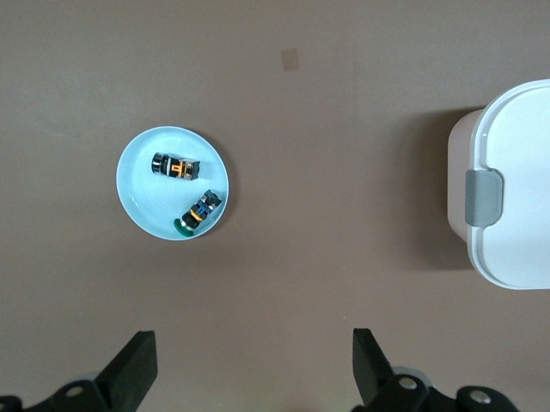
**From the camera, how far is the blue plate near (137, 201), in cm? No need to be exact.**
~56 centimeters

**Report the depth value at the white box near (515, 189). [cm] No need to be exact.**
~36 centimeters

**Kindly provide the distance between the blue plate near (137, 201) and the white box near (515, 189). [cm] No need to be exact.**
~54 centimeters

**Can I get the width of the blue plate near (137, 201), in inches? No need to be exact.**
~7 inches

